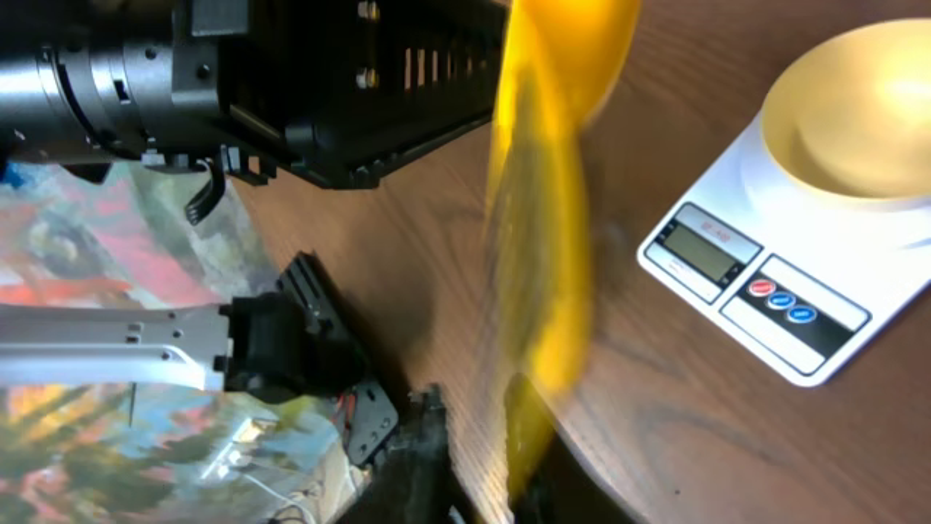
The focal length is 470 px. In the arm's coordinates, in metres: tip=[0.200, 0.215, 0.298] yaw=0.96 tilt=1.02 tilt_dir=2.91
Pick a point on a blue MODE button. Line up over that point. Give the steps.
Blue MODE button: at (780, 300)
Going straight down, the gripper lands at: (688, 485)
Gap right in the image ≈ 0.084 m
Gap up in the image ≈ 0.112 m
Image right, in the arm's axes = (cos(yaw), sin(yaw)) = (cos(0.96), sin(0.96)) = (0.574, 0.819)
Image up, in the arm's axes = (-sin(yaw), cos(yaw)) = (-0.819, 0.574)
Move = gap right · image right + gap up · image up = 0.084 · (0.574, 0.819) + 0.112 · (-0.819, 0.574) = (-0.044, 0.133) m
Goal = tip + move = (0.200, 0.215) + (-0.044, 0.133) = (0.156, 0.348) m
Length of the move = √((-0.044)² + 0.133²) = 0.140 m
Already lined up (within 0.02 m)? 0.140 ≥ 0.02, so no
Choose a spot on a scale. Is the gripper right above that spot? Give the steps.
Scale: at (787, 246)
Going straight down, the gripper lands at: (688, 485)
Gap right in the image ≈ 0.099 m
Gap up in the image ≈ 0.146 m
Image right, in the arm's axes = (cos(yaw), sin(yaw)) = (cos(0.96), sin(0.96)) = (0.574, 0.819)
Image up, in the arm's axes = (-sin(yaw), cos(yaw)) = (-0.819, 0.574)
Move = gap right · image right + gap up · image up = 0.099 · (0.574, 0.819) + 0.146 · (-0.819, 0.574) = (-0.063, 0.165) m
Goal = tip + move = (0.200, 0.215) + (-0.063, 0.165) = (0.137, 0.380) m
Length of the move = √((-0.063)² + 0.165²) = 0.177 m
Lined up (within 0.02 m)? 0.177 ≥ 0.02, so no
